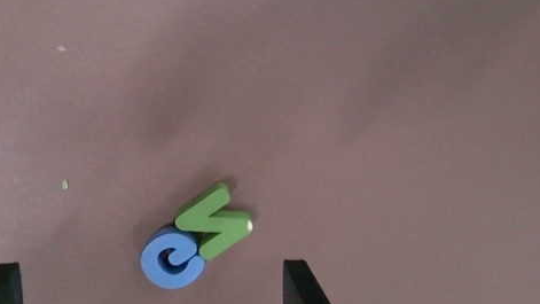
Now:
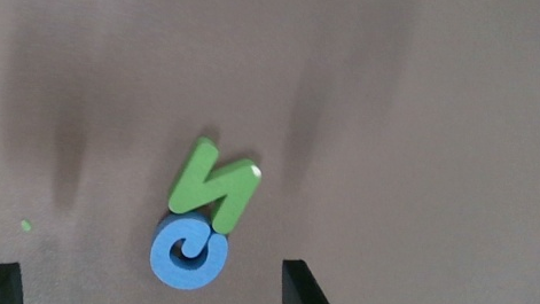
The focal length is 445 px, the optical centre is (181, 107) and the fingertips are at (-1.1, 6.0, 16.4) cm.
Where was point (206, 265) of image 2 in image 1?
[181, 275]
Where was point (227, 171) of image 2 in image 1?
[229, 216]
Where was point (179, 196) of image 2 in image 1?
[185, 218]
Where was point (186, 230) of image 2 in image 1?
[179, 243]
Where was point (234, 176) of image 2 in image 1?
[232, 222]
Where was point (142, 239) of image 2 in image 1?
[142, 234]
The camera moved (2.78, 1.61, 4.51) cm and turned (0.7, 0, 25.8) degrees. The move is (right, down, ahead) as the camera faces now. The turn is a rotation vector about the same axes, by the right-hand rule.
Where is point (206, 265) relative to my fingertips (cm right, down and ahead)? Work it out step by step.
In image 1: (181, 275)
Lens distortion: small
With the camera's turn undone = (181, 275) rotated by (-0.7, 0, -25.8) degrees = (256, 264)
Disparity in x = 256 - 206 = 50 px
Pixels from centre = 256 - 181 = 75 px
Depth = (focal length × move right - pixels from centre × move ahead) / disparity = (445 × 2.78 - 75 × 4.51) / 50 = (1237.1 - 338.25) / 50 = 898.85 / 50 = 18.0 cm
Right of the camera = (x - centre x) × depth / focal length = (206 - 181) × 18.0 / 445 = 1.0 cm
Down from the camera = (y - centre y) × depth / focal length = (265 - 107) × 18.0 / 445 = 6.4 cm
From the fingertips = (right, down, depth) - fingertips = (1.0, 6.4, 18.0) - (-1.1, 6.0, 16.4) = (2.1, 0.4, 1.6) cm
Between the fingers? no
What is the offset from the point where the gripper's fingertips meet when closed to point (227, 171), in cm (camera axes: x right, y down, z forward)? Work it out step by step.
In image 1: (229, 216)
Lens distortion: small
With the camera's turn undone = (229, 216) rotated by (-0.7, 0, -25.8) degrees = (273, 190)
Disparity in x = 273 - 227 = 46 px
Pixels from centre = 273 - 181 = 92 px
Depth = (focal length × move right - pixels from centre × move ahead) / disparity = (445 × 2.78 - 92 × 4.51) / 46 = (1237.1 - 414.92) / 46 = 822.18 / 46 = 17.9 cm
Right of the camera = (x - centre x) × depth / focal length = (227 - 181) × 17.9 / 445 = 1.9 cm
Down from the camera = (y - centre y) × depth / focal length = (171 - 107) × 17.9 / 445 = 2.6 cm
From the fingertips = (right, down, depth) - fingertips = (1.9, 2.6, 17.9) - (-1.1, 6.0, 16.4) = (3.0, -3.4, 1.5) cm
Between the fingers? no
